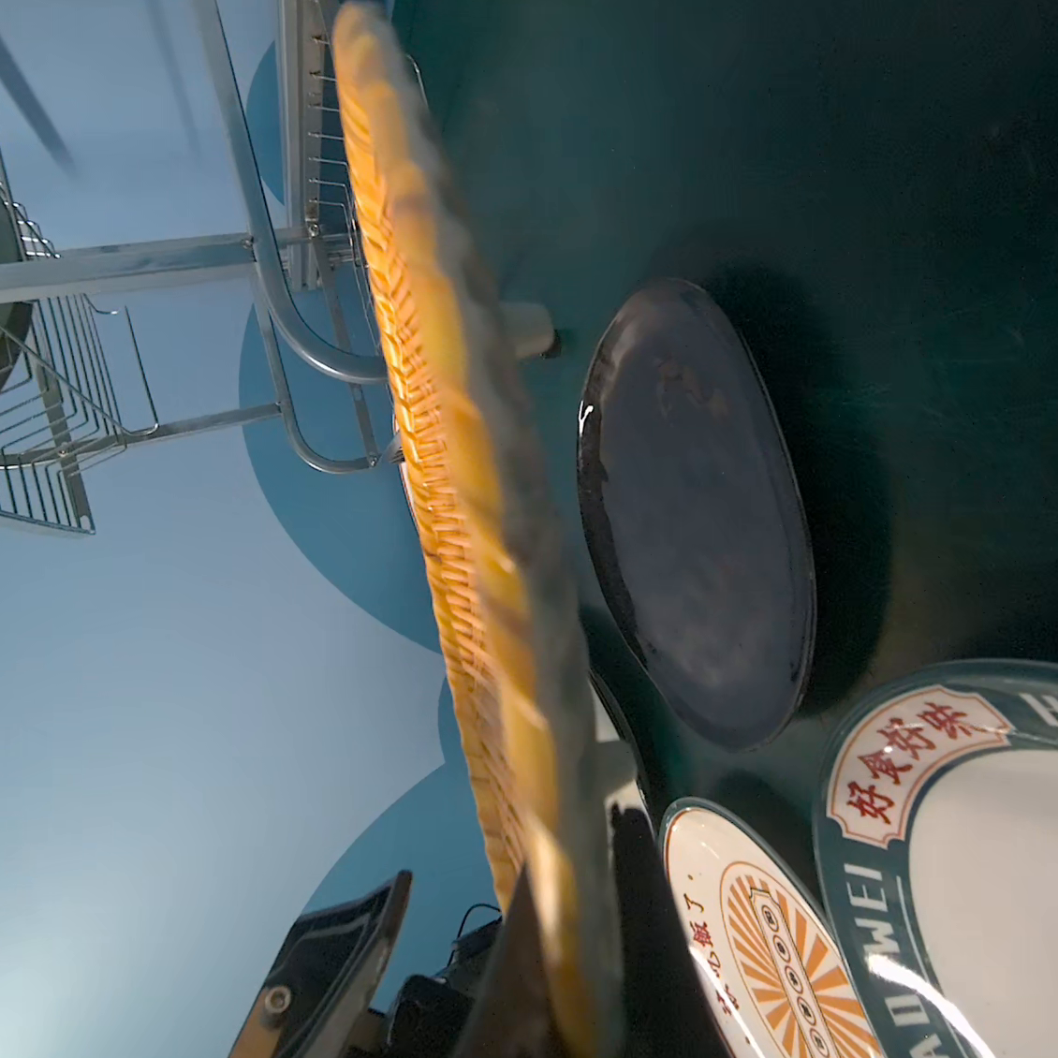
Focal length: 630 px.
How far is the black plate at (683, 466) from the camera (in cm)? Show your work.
True size ≈ 18.3 cm
Edges: (632, 296), (755, 745)
Apparent size = √((755 − 632)² + (745 − 296)²) = 466 px
Depth = focal length × true size / apparent size = 630 × 18.3 / 466 = 24.7 cm
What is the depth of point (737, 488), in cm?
23.9
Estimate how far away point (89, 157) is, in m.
0.588
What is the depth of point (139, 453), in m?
0.770
